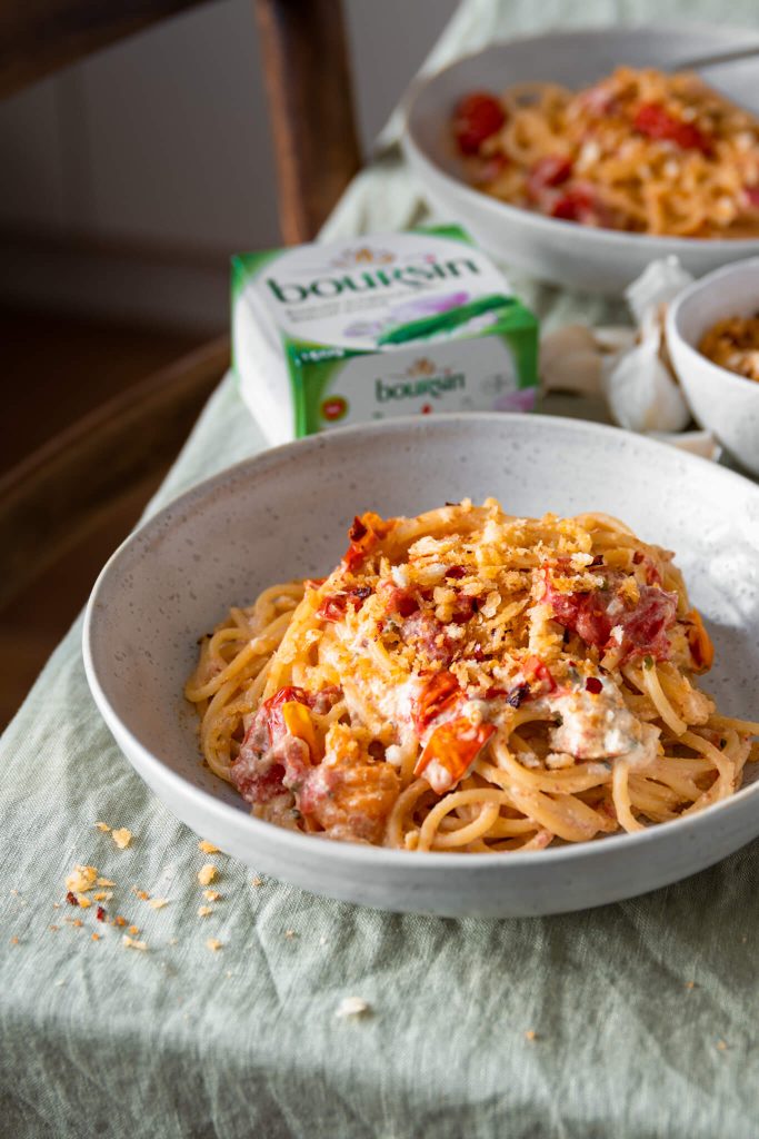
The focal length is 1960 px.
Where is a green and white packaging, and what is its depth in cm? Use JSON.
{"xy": [378, 333], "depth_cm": 62.5}
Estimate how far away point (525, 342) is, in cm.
63.1
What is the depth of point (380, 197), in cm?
79.8
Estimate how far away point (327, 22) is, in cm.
84.3
